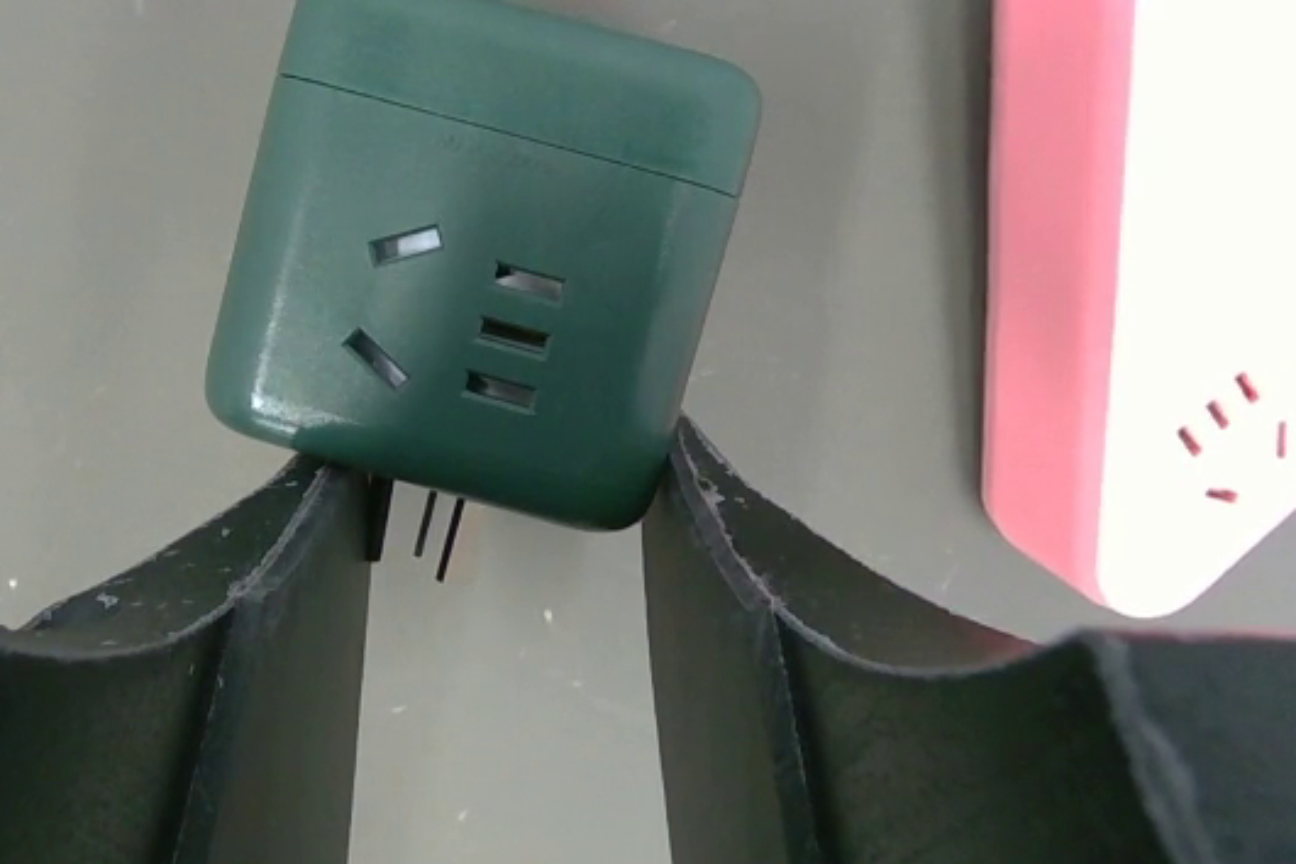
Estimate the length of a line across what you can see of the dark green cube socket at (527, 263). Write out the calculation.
Real size ≈ 5.6 cm
Edge pixels: (251, 190), (704, 310)
Apparent size = √((704 − 251)² + (310 − 190)²) = 469 px
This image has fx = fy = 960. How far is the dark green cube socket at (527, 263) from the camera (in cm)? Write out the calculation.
Depth = focal length × real size / apparent size = 960 × 5.6 / 469 = 11.5 cm
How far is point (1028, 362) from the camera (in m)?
0.17
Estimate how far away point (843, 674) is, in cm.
4.0
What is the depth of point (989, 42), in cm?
17.9
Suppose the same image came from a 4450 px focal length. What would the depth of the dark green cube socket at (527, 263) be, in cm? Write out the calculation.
Depth = focal length × real size / apparent size = 4450 × 5.6 / 469 = 53.1 cm
